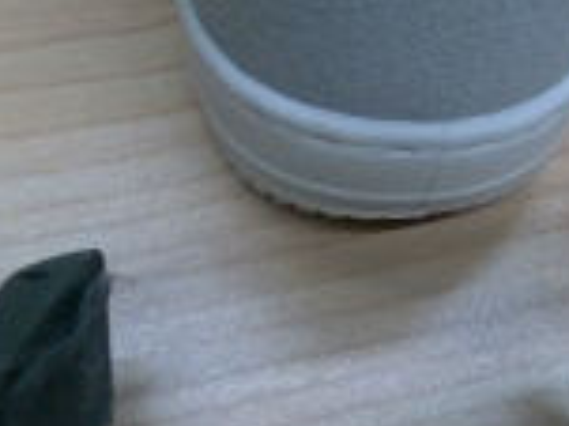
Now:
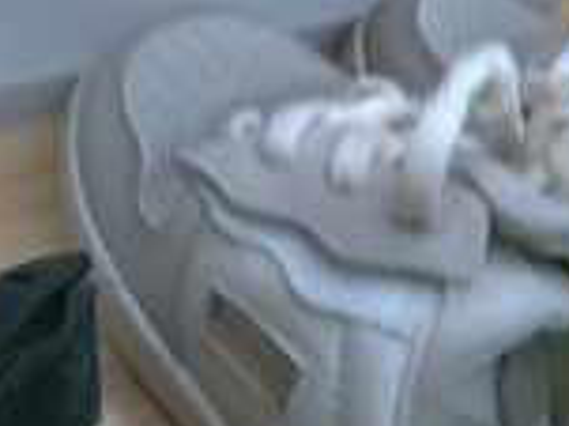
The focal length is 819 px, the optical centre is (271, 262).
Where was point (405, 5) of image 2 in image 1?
out of view
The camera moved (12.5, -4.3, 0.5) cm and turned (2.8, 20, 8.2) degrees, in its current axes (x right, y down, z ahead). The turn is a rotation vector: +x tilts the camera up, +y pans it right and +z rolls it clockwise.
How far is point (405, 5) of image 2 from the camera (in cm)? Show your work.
Same point in image 1: out of view, so can't triangulate
Estimated depth: about 20.2 cm
